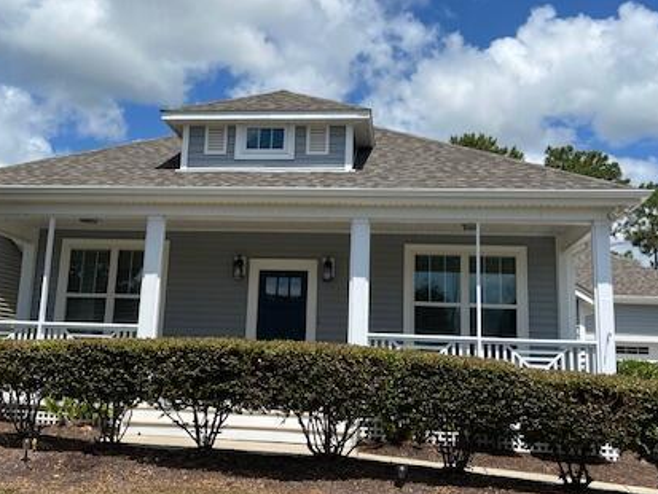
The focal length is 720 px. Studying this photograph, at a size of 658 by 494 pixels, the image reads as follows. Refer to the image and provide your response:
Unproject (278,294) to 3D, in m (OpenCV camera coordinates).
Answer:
(-0.93, 0.85, 13.07)

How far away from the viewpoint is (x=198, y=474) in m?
7.55

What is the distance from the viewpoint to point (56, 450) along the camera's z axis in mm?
8210

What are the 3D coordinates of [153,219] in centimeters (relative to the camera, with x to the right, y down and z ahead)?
(-275, -44, 1110)

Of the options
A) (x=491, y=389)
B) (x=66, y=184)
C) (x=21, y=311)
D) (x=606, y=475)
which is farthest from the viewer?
(x=21, y=311)

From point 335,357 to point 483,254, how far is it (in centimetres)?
565

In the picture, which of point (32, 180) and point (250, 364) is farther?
point (32, 180)

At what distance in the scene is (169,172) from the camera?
12.3m

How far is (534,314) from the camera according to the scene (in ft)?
41.0

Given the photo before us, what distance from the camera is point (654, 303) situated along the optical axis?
20.3m

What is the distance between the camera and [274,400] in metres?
7.80

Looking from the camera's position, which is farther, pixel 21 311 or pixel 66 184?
pixel 21 311

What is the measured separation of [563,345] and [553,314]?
237cm

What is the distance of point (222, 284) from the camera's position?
13124 millimetres

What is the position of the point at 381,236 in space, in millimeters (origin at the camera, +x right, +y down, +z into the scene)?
(926, -193, 12853)

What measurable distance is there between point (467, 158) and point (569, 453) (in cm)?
603

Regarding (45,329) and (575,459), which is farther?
(45,329)

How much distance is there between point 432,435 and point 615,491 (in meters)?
1.97

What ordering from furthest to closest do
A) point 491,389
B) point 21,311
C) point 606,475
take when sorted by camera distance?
point 21,311
point 606,475
point 491,389

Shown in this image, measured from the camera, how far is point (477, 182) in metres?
10.9

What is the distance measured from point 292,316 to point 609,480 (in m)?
5.90

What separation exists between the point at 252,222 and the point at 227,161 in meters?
1.41

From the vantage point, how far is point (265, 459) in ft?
27.3
